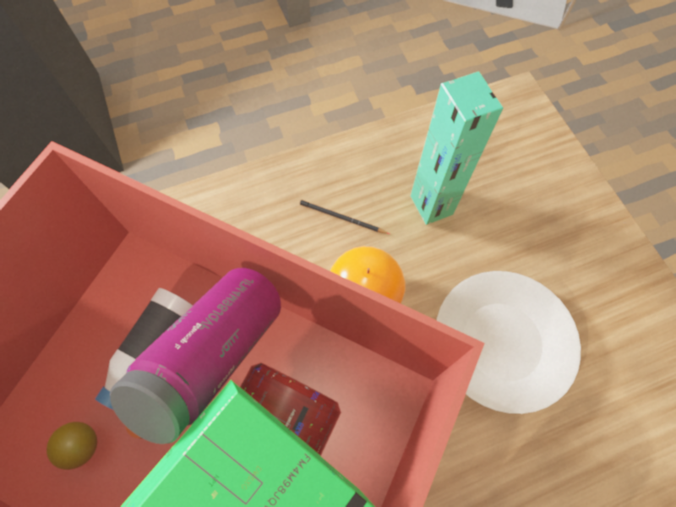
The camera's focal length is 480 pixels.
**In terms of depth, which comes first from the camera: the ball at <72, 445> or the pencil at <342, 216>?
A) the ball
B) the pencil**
A

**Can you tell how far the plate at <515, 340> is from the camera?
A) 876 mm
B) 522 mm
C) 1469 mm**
B

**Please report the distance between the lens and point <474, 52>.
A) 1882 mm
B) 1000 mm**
A

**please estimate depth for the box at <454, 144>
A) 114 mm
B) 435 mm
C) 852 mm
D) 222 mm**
B

